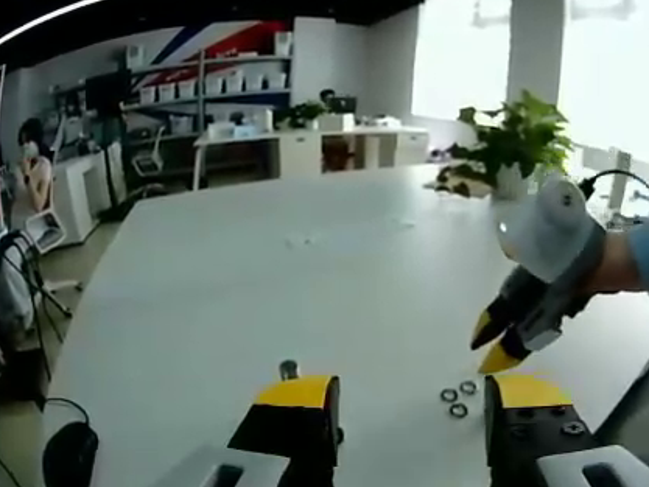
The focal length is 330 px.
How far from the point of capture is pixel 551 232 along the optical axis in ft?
0.62

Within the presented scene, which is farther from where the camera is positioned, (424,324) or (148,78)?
(148,78)

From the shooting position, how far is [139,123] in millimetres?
4605

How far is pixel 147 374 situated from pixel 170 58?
591.1 centimetres

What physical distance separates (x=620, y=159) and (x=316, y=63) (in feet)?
17.25

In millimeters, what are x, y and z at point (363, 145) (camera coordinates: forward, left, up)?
(3850, -442, 1180)

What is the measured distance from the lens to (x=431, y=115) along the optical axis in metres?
3.91

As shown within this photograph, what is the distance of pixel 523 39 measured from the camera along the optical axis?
2237 mm

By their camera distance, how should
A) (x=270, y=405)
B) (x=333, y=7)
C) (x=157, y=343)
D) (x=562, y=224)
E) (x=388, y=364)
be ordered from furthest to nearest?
(x=333, y=7)
(x=157, y=343)
(x=388, y=364)
(x=562, y=224)
(x=270, y=405)

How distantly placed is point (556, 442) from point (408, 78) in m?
5.01

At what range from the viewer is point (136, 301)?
500 millimetres

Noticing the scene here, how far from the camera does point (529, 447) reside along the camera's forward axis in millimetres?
57

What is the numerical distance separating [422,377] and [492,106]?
3444mm

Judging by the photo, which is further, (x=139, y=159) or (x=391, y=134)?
(x=139, y=159)

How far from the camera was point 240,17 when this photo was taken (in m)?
4.62

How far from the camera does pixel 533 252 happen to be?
7.98 inches

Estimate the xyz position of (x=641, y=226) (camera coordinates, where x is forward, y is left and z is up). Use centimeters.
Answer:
(18.1, -26.2, 1.2)

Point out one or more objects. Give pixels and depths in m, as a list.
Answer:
- stud [288,366]: 0.281 m
- potted plant [509,140]: 0.837 m
